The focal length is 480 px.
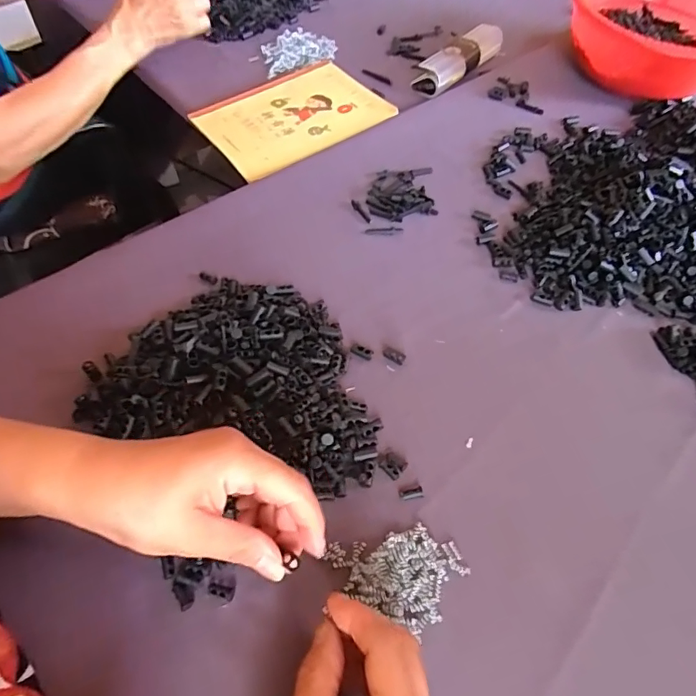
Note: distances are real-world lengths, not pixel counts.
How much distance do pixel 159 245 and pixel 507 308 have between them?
334mm

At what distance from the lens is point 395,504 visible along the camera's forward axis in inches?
13.54

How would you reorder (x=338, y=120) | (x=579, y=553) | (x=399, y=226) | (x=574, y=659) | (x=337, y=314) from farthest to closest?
(x=338, y=120) > (x=399, y=226) > (x=337, y=314) > (x=579, y=553) > (x=574, y=659)

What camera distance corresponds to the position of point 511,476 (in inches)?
14.15

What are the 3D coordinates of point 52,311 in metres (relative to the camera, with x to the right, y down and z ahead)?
(-0.262, -0.032, 0.429)

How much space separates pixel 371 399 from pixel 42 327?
0.973ft

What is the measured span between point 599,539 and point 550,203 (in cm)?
33.0

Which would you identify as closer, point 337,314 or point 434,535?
point 434,535

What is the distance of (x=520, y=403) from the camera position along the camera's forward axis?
0.388 metres

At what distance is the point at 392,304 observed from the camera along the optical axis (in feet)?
1.421

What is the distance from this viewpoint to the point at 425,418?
38.1 cm

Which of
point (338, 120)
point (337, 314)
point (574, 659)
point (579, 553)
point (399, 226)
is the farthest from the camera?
point (338, 120)

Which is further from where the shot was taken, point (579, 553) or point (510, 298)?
point (510, 298)

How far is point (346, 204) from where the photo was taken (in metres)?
0.497

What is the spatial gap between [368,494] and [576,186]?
403 mm

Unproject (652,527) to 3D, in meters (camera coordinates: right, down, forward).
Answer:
(0.220, 0.130, 0.345)

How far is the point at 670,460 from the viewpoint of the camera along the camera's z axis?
374mm

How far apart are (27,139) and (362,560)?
1.860 ft

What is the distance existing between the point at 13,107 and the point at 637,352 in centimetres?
68.6

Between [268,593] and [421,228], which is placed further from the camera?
[421,228]

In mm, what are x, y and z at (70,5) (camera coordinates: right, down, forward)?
(-426, -524, 746)

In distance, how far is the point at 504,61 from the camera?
68.0cm

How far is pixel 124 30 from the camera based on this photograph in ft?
1.927
